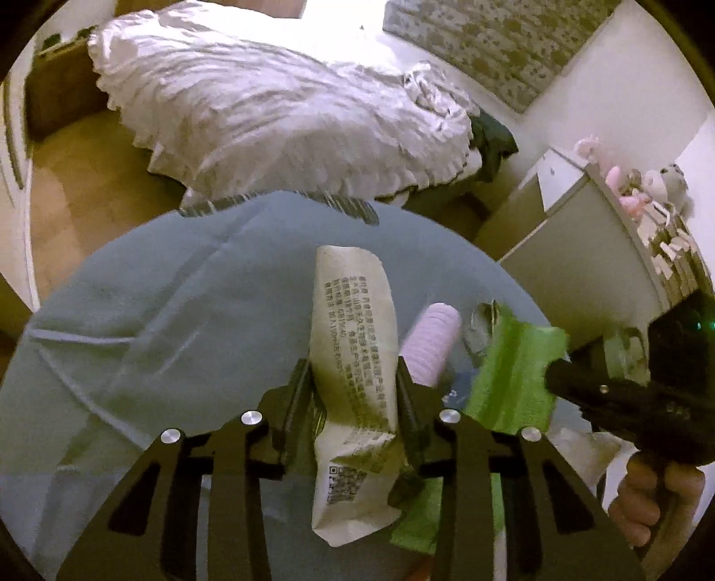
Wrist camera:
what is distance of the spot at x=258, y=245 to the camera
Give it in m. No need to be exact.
0.16

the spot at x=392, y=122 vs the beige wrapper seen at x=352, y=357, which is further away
spot at x=392, y=122

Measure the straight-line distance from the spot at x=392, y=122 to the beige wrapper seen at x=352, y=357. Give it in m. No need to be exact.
0.61

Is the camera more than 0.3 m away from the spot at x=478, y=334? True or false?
false

